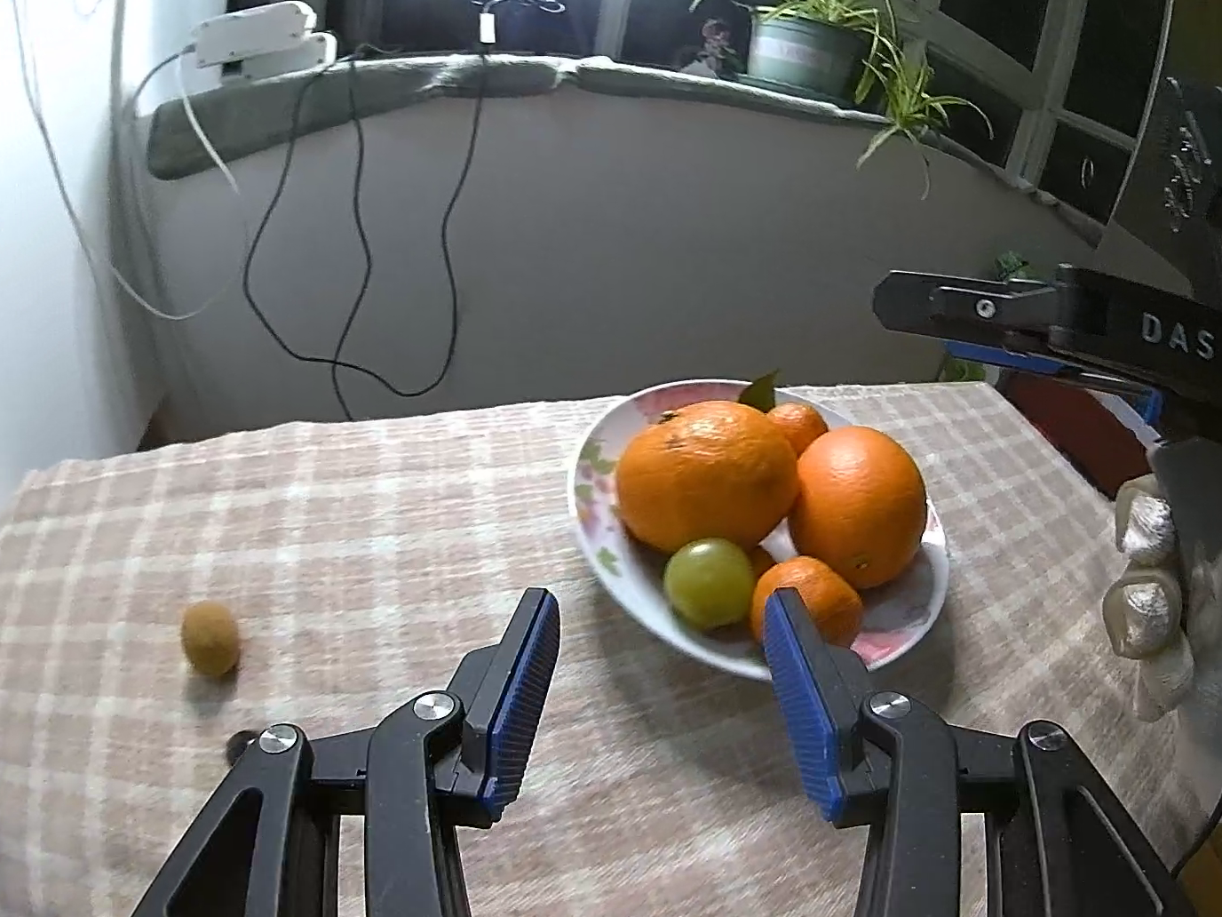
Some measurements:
Question: Should a rope on the bowl at pixel (901, 610) be pulled rightwards to centre it in the frame?
A: no B: yes
Answer: A

Question: Scanning this photo from bottom to top, which do you reach first, the small brown fruit at pixel (210, 638) or the orange at pixel (714, 469)?
A: the orange B: the small brown fruit
Answer: B

Question: Should a person facing the camera turn left to look at the bowl at pixel (901, 610)?
A: yes B: no
Answer: A

Question: Turn this picture through a full turn: is the small brown fruit at pixel (210, 638) then on the right or left of it?
A: left B: right
Answer: A

Question: Excluding the object nearer the right edge of the view, which one remains, the orange at pixel (714, 469) or the small brown fruit at pixel (210, 638)?
A: the orange B: the small brown fruit
Answer: B

